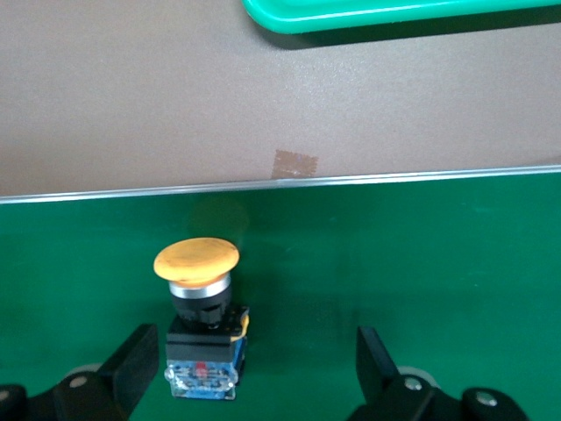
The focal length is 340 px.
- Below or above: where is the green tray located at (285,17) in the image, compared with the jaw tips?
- Above
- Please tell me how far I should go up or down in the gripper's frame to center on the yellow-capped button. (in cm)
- Up by 3.6 centimeters
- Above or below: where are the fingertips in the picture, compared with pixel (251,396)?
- Above
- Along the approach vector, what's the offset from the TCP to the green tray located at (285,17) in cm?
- 5.0 centimeters
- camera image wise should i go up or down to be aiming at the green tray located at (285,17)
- Up
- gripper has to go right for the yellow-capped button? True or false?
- False
